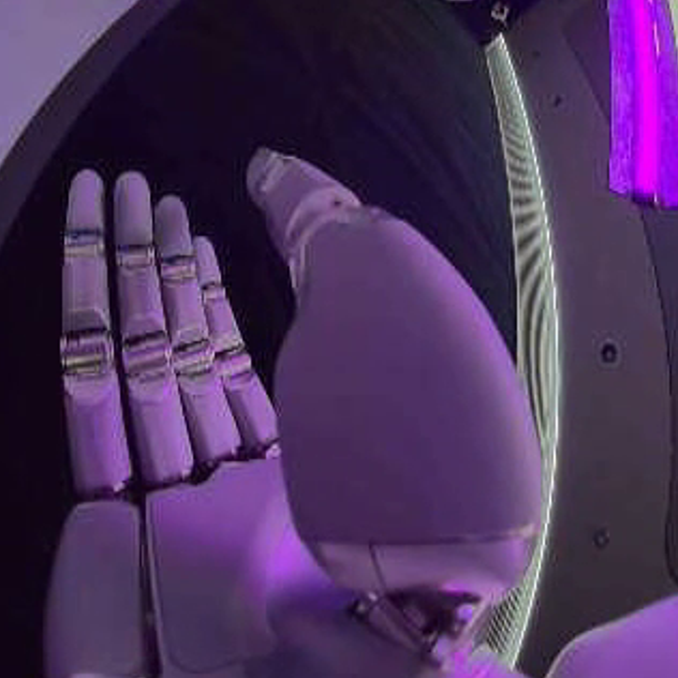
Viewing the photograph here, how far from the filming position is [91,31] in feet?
0.406

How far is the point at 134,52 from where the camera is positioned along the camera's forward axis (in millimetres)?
211

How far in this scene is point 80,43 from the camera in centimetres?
12.1

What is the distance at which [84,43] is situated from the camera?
12.6 centimetres

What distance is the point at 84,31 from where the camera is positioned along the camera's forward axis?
117mm

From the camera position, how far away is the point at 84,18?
0.108 metres

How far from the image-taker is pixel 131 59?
0.210 meters

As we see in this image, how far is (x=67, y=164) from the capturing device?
0.584ft
